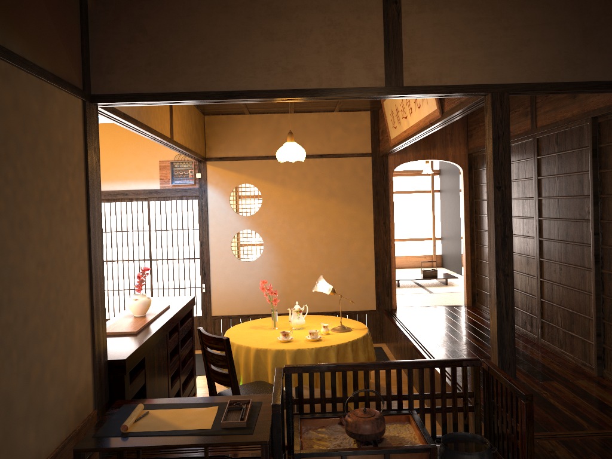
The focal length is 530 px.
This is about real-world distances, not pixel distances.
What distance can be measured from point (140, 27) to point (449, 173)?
27.4 feet

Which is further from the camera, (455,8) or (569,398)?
(569,398)

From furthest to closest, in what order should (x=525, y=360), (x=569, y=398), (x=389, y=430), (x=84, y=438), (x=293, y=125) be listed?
(x=293, y=125), (x=525, y=360), (x=569, y=398), (x=389, y=430), (x=84, y=438)

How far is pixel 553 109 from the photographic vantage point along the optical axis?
15.2 feet

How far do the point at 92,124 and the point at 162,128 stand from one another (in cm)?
167

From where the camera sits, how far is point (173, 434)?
97.7 inches

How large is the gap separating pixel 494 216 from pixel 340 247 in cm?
396

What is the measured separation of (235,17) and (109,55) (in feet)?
2.42

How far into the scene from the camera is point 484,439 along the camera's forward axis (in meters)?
2.69

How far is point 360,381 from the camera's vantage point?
449 cm

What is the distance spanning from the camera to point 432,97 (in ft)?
10.1

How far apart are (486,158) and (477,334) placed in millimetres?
2962

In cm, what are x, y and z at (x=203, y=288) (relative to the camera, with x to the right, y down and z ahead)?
(-132, 96, 684)

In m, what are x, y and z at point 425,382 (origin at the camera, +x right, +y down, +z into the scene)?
(1.08, 1.52, 4.79)

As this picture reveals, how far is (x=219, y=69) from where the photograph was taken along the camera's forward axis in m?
2.97

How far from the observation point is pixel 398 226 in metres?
15.4

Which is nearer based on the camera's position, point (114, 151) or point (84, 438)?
point (84, 438)

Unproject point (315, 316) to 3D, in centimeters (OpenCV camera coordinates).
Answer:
(10, 105, 543)

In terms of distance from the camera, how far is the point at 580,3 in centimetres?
302

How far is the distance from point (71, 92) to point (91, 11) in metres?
0.58

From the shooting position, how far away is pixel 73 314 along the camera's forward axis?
105 inches

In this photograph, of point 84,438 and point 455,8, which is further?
point 455,8

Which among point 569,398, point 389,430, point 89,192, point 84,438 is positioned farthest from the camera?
point 569,398
